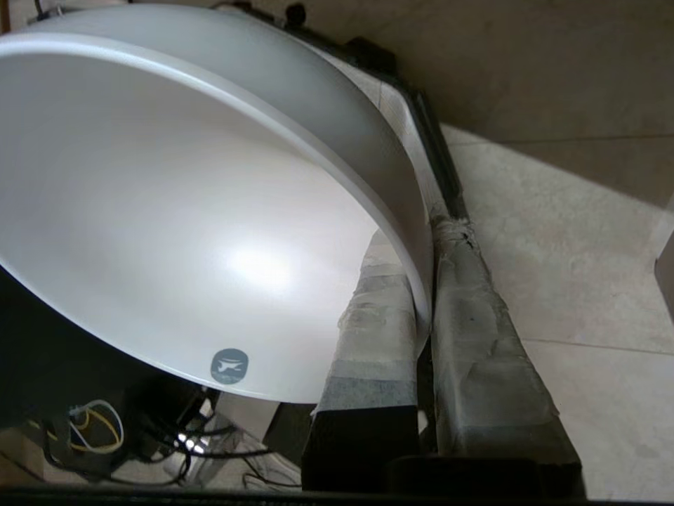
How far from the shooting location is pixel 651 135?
1.915 feet

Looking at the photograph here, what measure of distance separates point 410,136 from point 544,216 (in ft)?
1.054

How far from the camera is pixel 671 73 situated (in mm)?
553

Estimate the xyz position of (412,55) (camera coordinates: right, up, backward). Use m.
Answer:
(0.118, 0.308, -0.704)

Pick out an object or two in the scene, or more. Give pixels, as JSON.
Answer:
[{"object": "dish", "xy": [163, 210]}]

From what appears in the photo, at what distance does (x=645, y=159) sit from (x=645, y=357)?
0.320 metres

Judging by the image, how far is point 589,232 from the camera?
2.176ft

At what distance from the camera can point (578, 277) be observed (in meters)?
0.693

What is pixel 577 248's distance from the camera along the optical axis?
2.226 feet

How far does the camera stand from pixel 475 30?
0.649 metres

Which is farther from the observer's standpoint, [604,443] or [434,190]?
[604,443]

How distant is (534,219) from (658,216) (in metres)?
0.171

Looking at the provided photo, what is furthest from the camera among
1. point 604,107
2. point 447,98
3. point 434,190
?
point 447,98

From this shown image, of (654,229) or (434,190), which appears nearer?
(434,190)

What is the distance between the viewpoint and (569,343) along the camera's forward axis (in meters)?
0.737

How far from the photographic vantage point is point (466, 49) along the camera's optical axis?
663 millimetres

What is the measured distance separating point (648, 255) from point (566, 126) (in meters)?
0.228

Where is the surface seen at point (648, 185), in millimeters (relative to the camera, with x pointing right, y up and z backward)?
(441, 95, -604)
